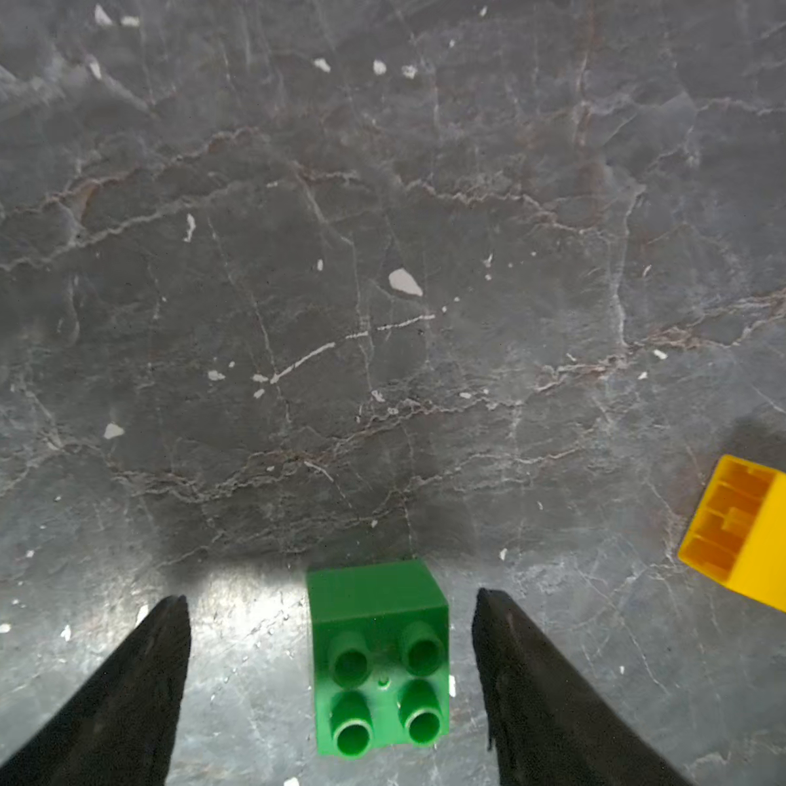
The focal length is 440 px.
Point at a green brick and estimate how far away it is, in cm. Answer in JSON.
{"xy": [380, 607], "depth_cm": 9.4}
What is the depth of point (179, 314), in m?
0.101
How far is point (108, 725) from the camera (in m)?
0.063
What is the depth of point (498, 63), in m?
0.105
